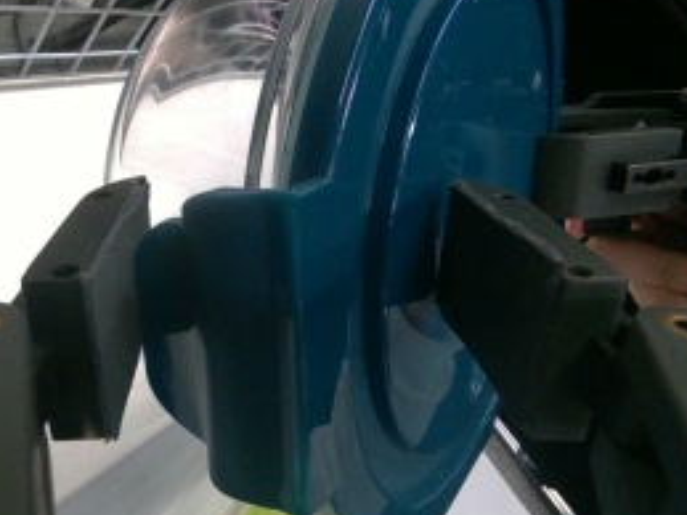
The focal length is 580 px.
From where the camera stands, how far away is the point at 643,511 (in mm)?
74

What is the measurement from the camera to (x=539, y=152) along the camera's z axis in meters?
0.178

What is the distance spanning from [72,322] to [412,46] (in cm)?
7.2

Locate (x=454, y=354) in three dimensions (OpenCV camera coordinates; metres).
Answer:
(0.027, 0.024, 0.152)

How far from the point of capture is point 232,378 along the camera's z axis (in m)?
0.089

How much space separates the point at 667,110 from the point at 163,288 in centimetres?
21.4

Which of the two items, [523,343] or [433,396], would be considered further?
[433,396]

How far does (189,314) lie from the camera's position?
9.4 cm

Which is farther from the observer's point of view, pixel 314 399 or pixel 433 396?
pixel 433 396

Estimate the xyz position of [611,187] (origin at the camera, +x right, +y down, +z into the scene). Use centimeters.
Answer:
(7.6, -2.0, 17.6)

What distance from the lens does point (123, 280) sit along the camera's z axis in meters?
0.087

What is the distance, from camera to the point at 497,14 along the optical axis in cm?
13.6

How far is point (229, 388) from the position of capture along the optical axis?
0.295 feet

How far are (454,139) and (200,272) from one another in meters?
0.064

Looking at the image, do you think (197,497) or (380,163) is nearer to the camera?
(380,163)

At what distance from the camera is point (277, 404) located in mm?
89

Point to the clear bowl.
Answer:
[210,78]
